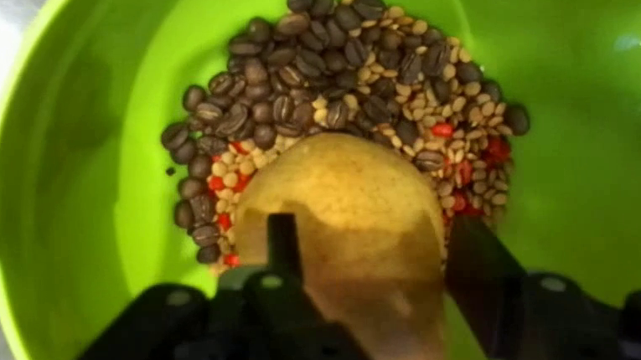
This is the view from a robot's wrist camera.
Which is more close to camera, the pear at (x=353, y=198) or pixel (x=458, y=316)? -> the pear at (x=353, y=198)
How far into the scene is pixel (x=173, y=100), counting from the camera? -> 21.6 centimetres
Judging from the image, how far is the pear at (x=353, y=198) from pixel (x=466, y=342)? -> 8.6 centimetres
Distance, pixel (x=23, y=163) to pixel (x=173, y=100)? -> 7.0 centimetres
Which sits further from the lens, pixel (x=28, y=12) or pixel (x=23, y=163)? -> pixel (x=28, y=12)
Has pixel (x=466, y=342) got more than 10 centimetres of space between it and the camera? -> yes
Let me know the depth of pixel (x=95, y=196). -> 20.0 centimetres
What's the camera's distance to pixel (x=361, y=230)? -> 17.7 centimetres
